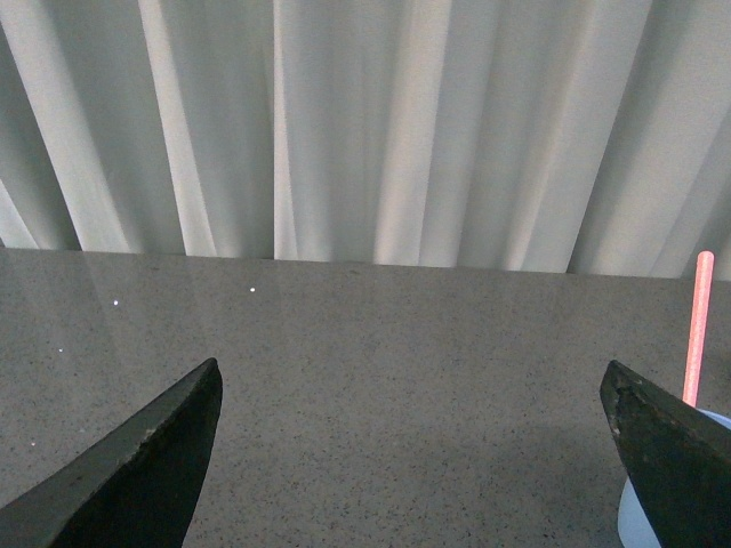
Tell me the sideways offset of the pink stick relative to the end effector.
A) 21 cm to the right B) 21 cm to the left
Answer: A) 21 cm to the right
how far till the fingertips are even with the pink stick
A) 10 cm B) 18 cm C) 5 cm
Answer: B) 18 cm
